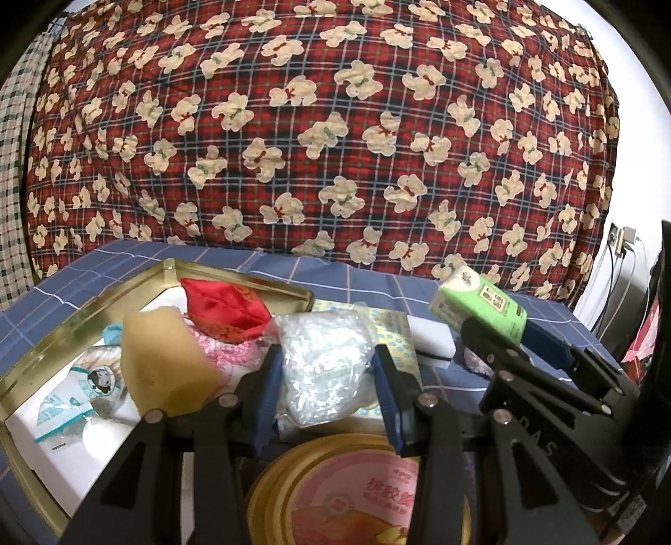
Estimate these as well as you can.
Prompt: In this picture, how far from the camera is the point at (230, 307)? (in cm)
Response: 15 cm

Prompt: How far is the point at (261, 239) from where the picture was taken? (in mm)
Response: 451 mm

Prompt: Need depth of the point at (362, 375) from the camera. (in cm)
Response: 11 cm

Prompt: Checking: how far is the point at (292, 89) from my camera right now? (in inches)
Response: 12 in

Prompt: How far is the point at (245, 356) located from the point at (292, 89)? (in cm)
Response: 39 cm

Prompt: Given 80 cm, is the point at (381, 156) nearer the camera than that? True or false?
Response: true

